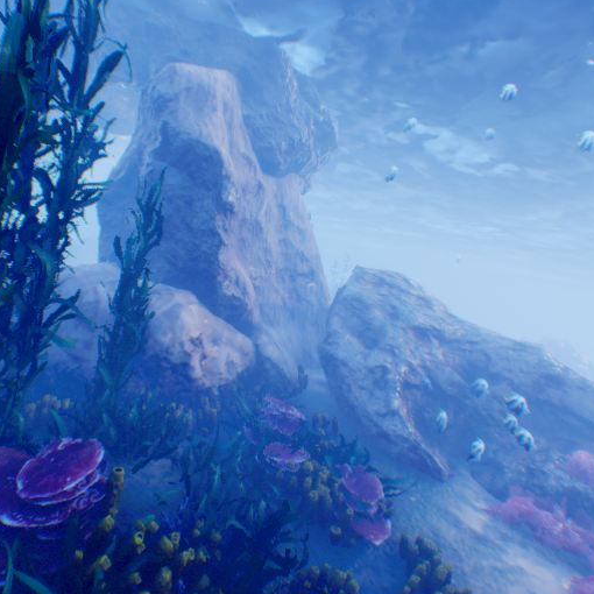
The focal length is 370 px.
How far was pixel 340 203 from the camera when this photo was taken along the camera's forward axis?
38.9 meters

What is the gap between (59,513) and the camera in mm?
4031

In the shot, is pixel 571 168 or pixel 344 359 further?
pixel 571 168

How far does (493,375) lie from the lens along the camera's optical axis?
454 inches

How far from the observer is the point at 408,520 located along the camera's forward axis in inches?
295

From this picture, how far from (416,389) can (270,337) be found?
435 centimetres

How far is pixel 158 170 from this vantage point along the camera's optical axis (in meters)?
9.98

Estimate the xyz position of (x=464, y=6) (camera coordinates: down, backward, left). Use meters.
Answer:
(-7.91, -9.83, -4.51)

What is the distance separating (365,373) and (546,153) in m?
14.5

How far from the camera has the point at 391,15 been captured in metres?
10.7

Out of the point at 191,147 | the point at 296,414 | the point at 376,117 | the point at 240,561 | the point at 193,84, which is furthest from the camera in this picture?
the point at 376,117

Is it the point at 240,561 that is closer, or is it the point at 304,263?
the point at 240,561

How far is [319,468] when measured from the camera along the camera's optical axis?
7066 mm

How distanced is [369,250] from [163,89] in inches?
2845

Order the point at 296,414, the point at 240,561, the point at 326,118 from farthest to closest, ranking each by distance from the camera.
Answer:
the point at 326,118 → the point at 296,414 → the point at 240,561

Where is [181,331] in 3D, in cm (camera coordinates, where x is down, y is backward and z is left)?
(77, -851, 269)

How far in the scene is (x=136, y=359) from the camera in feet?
29.6

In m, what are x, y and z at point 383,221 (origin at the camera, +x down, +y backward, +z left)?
(-8.86, -43.39, -9.91)

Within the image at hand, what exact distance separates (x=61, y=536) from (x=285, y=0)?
13860 millimetres

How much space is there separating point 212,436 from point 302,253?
836 centimetres

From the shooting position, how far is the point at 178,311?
878cm

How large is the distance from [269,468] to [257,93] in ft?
42.0

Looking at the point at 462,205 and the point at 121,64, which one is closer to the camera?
the point at 121,64
